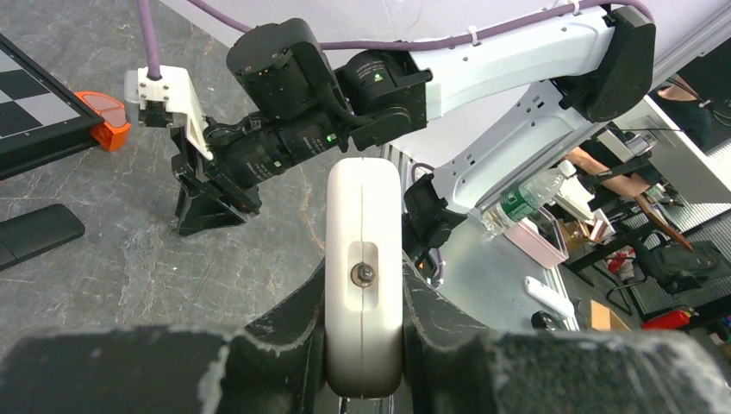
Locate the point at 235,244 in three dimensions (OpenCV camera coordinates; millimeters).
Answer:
(-165, 44, 451)

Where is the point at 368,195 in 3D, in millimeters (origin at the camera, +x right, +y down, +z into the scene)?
(-1, -3, 88)

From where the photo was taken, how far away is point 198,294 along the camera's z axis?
38.9 cm

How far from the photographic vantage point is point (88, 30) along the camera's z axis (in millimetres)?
514

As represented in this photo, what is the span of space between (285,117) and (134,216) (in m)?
0.217

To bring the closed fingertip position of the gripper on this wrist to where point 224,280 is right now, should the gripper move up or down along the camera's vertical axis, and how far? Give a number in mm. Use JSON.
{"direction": "down", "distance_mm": 62}

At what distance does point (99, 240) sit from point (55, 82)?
0.595ft

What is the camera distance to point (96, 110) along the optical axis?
406mm

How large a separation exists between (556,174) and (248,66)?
707mm

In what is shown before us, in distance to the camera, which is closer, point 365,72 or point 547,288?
point 365,72

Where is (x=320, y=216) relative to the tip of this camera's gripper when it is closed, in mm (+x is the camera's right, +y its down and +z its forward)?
(-76, -6, 423)

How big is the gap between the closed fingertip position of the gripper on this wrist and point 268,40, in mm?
210

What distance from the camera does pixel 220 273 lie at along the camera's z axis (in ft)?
1.367

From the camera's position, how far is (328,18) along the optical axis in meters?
0.684

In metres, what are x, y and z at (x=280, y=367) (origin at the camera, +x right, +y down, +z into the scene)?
(-0.008, 0.014, 0.032)

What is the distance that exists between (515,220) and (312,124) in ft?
2.146

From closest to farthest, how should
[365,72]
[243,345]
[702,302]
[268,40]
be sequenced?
[243,345]
[268,40]
[365,72]
[702,302]

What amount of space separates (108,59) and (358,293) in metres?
0.597

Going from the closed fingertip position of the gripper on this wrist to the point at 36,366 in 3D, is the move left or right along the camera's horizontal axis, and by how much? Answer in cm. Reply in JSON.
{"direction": "left", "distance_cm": 2.8}

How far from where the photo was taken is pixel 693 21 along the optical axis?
0.642 metres

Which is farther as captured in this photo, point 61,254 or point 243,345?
point 61,254

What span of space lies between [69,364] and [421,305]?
0.068 meters

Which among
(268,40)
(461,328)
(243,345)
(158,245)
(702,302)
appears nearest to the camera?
(243,345)

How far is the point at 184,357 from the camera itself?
0.033 m

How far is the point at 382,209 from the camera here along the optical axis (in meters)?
0.087

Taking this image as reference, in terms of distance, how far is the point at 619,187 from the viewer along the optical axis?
1458mm
